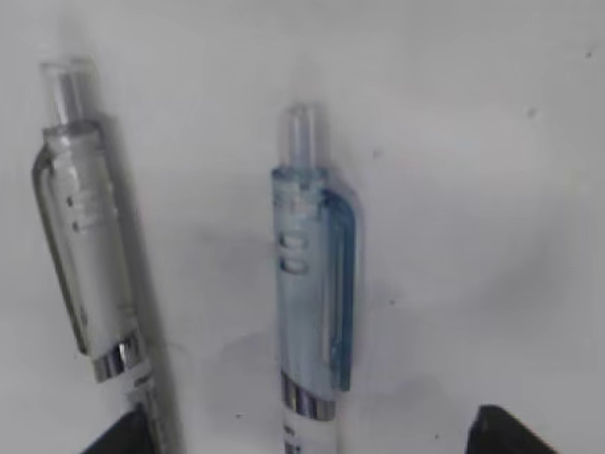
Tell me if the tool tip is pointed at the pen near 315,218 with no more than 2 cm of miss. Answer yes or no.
no
